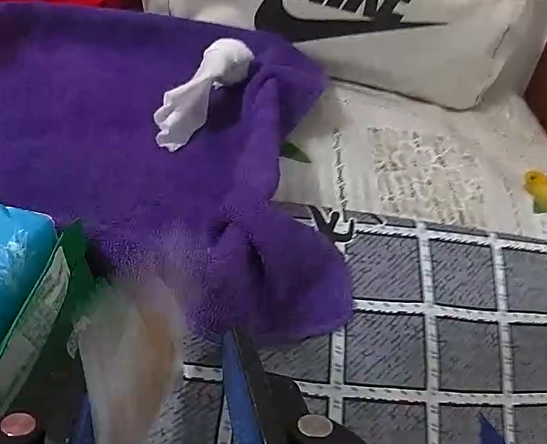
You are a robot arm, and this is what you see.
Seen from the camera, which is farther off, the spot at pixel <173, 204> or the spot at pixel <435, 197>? the spot at pixel <435, 197>
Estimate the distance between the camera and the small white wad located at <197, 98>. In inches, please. 9.4 inches
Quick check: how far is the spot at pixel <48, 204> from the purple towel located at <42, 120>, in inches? 2.9 inches
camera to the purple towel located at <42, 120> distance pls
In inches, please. 9.4 inches
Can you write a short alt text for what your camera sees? A crumpled towel with a small knotted cloth on it lies across patterned fabric, with a gripper at the bottom of the view.
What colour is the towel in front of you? Deep purple
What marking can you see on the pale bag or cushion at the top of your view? It has a black Nike swoosh with part of the brand lettering above it.
